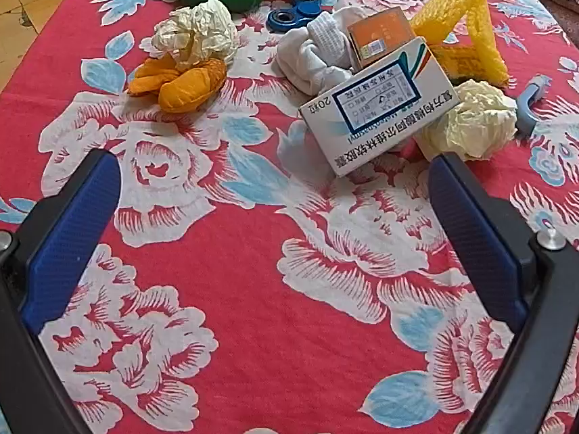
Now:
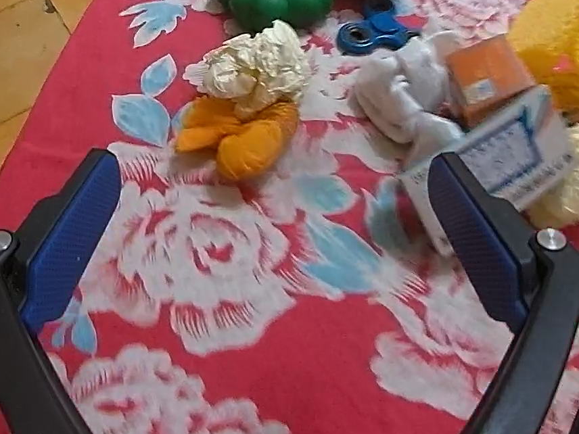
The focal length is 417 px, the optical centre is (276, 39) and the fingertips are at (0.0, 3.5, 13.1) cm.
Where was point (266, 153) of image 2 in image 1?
[196, 91]
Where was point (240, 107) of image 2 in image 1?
[180, 61]
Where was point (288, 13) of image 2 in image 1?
[227, 0]
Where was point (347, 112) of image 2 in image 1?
[269, 73]
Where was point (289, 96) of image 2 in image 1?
[219, 54]
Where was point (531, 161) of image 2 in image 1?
[412, 97]
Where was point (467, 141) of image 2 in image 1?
[352, 80]
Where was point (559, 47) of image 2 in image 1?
[449, 18]
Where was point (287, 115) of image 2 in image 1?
[216, 66]
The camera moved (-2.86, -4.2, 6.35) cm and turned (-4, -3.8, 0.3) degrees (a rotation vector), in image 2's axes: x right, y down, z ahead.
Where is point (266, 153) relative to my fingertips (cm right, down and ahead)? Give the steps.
Same point in image 1: (196, 91)
Lens distortion: small
Corrected for the turn = (196, 91) rotated by (4, 3.8, -0.3) degrees = (225, 62)
Shift in y = 62 − 153 = -91 px
Pixels from centre = 62 − 39 = 23 px
Depth = (focal length × move down − pixels from centre × move ahead) / shift = (417 × (-4.2) − 23 × 6.35) / (-91) = (-1751.4 − 146.05) / (-91) = -1897.45 / (-91) = 20.9 cm
Right of the camera ≈ -0.5 cm
Down from the camera ≈ 5.9 cm
From the fingertips = (right, down, depth) − fingertips = (-0.5, 5.9, 20.9) − (0.0, 3.5, 13.1) = (-0.5, 2.4, 7.8) cm
Between the fingers? no
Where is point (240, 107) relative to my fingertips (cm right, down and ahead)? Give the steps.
Same point in image 1: (180, 61)
Lens distortion: small
Corrected for the turn = (180, 61) rotated by (4, 3.8, -0.3) degrees = (209, 32)
Shift in y = 32 − 107 = -75 px
Pixels from centre = 32 − 39 = -7 px
Depth = (focal length × move down − pixels from centre × move ahead) / shift = (417 × (-4.2) − (-7) × 6.35) / (-75) = (-1751.4 − (-44.45)) / (-75) = -1706.95 / (-75) = 22.8 cm
Right of the camera = (x − centre x) × depth / focal length = (240 − 276) × 22.8 / 417 = -2.0 cm
Down from the camera = (y − centre y) × depth / focal length = (107 − 39) × 22.8 / 417 = 3.7 cm
From the fingertips = (right, down, depth) − fingertips = (-2.0, 3.7, 22.8) − (0.0, 3.5, 13.1) = (-2.0, 0.2, 9.7) cm
Between the fingers? no
